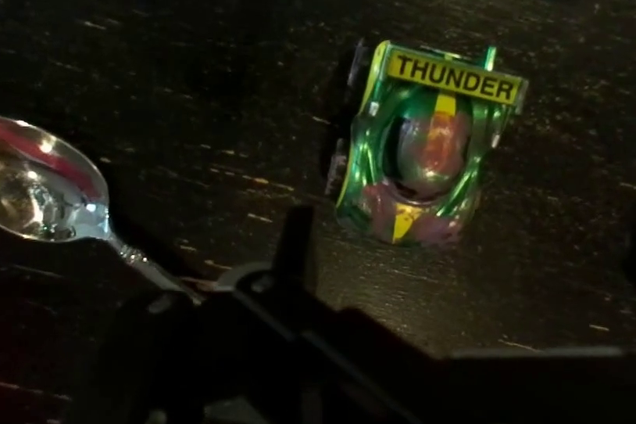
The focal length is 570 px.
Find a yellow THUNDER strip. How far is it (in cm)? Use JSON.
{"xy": [454, 77], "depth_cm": 19.9}
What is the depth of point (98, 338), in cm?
24.8
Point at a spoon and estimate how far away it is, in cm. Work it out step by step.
Pixel: (18, 177)
Opposite edges: (37, 240), (80, 153)
Size in the image = √((80 − 37)² + (240 − 153)²) = 97 px
True size ≈ 3.9 cm
Depth = focal length × true size ÷ size in the image = 570 × 3.9 ÷ 97 = 22.9 cm
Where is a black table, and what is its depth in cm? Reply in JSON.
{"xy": [174, 28], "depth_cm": 23.1}
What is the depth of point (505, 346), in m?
0.264
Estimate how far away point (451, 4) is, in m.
0.238
